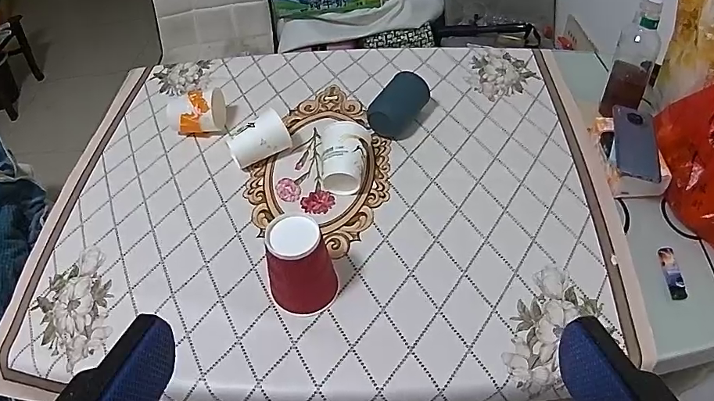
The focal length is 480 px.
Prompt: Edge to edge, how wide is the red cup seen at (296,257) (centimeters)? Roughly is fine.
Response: Approx. 8 cm.

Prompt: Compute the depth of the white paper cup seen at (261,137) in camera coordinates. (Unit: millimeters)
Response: Approx. 771 mm.

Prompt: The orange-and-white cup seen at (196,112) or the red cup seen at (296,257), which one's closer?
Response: The red cup.

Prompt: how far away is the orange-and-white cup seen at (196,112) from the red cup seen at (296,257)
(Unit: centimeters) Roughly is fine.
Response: Approx. 42 cm.

